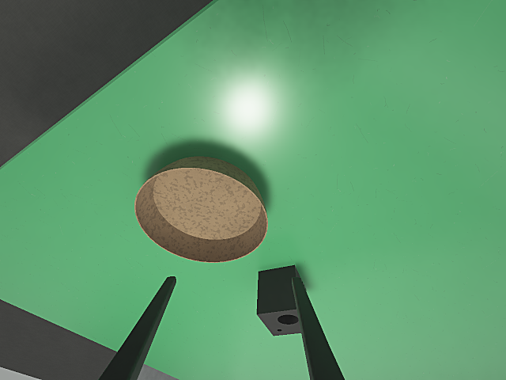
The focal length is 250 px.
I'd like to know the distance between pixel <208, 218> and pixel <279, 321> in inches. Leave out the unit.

6.5

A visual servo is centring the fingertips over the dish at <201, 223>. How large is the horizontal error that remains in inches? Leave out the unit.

3.6

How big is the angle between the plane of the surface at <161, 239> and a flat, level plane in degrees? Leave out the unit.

80

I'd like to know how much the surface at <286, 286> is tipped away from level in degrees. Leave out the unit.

90

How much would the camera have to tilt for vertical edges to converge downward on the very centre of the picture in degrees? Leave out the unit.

39

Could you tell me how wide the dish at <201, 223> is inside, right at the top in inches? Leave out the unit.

5.3

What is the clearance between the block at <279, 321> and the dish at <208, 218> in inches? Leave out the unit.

3.0

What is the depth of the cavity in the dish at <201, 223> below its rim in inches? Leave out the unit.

1.1

